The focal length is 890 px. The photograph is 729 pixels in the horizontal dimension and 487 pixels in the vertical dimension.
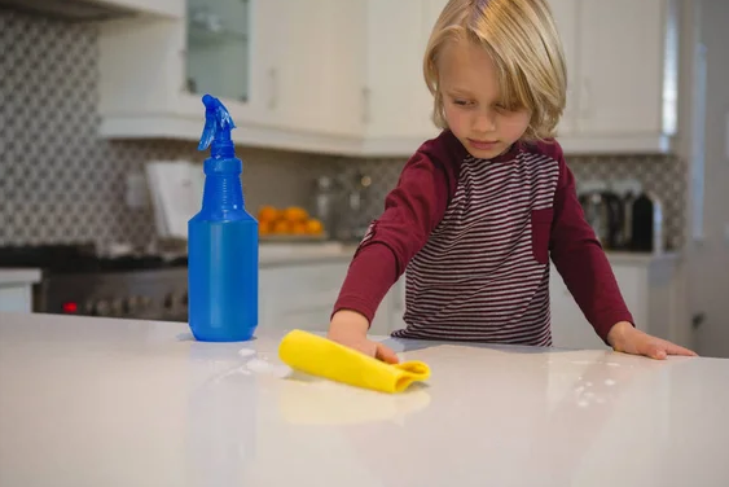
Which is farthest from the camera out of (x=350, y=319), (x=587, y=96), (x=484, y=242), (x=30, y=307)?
(x=587, y=96)

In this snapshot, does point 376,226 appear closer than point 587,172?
Yes

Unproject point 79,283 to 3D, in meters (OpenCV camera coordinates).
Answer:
(-0.70, 0.10, 2.20)

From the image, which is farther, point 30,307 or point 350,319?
point 30,307

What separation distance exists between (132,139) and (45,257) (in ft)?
2.10

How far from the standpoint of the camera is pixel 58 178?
2.84 m

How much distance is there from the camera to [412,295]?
4.33 ft

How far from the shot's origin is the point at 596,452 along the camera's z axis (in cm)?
53

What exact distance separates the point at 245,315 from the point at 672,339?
3014 millimetres

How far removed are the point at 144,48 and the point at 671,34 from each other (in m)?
1.96

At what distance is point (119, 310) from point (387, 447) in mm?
1862

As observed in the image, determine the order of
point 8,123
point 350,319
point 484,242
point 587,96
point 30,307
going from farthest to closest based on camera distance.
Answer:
point 587,96 > point 8,123 > point 30,307 > point 484,242 > point 350,319

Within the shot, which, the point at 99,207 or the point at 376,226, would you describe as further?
the point at 99,207

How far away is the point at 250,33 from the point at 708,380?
2.74m

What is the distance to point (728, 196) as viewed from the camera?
3.96 metres

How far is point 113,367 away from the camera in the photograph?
2.70ft

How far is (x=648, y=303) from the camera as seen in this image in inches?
125

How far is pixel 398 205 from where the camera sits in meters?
1.09

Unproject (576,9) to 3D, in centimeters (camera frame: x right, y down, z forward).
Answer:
(81, -90, 343)

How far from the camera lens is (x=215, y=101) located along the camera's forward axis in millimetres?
973

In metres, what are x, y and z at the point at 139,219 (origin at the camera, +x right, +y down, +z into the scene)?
(-0.81, -0.09, 3.19)

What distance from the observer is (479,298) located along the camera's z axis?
1.27 meters

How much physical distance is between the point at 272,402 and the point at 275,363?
0.17m
